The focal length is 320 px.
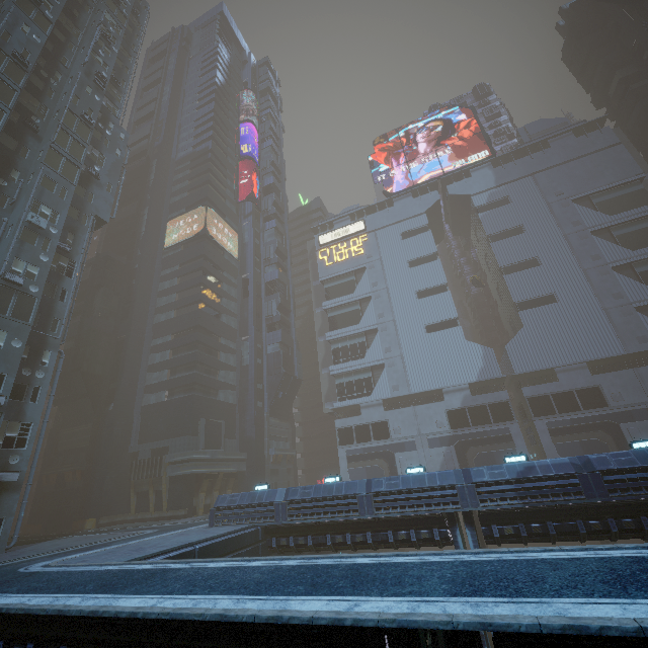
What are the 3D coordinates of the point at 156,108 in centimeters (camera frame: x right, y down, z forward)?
(-3455, -4437, 6681)

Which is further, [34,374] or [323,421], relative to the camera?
[323,421]

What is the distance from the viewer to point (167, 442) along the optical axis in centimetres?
3822

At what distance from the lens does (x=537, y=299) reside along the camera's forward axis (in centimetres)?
4472

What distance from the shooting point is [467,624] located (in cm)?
515

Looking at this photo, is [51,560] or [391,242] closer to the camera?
[51,560]

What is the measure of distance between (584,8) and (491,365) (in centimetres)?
6925

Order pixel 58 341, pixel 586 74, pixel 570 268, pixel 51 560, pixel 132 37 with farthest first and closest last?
1. pixel 586 74
2. pixel 132 37
3. pixel 570 268
4. pixel 58 341
5. pixel 51 560

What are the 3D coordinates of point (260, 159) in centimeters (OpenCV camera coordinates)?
(-1412, -3672, 7231)

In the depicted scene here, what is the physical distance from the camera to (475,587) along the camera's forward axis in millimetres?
6547

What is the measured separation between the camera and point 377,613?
5.83 m

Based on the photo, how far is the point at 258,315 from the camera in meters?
54.9

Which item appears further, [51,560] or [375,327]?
[375,327]

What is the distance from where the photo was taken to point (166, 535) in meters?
21.5

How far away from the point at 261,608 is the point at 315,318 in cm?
5474

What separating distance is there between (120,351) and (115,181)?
849 inches

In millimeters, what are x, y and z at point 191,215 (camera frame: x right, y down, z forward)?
(-22328, -18393, 54750)

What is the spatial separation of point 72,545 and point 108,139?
4149cm

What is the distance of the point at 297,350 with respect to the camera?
5594 centimetres

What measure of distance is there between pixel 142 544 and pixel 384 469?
106ft

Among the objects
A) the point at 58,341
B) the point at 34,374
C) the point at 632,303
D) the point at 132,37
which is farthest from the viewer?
the point at 132,37

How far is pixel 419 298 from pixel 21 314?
46871mm

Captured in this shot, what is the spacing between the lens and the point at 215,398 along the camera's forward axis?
44438mm
